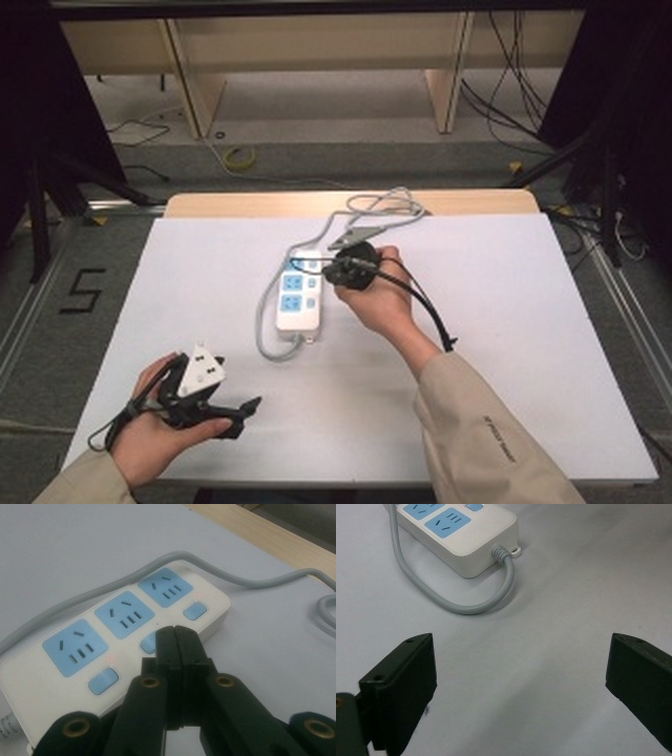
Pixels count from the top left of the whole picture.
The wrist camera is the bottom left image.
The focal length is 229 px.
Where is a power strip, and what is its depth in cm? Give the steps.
Position in the image: (128, 615)
Edges: (15, 712), (215, 587)
Span in the image = √((215 - 15)² + (712 - 587)²) = 236 px
Physical span ≈ 16.4 cm
Distance from the camera = focal length · physical span / span in the image = 229 · 16.4 / 236 = 15.9 cm
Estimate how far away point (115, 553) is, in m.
0.252
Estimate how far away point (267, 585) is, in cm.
22.6
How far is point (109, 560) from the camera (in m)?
0.246
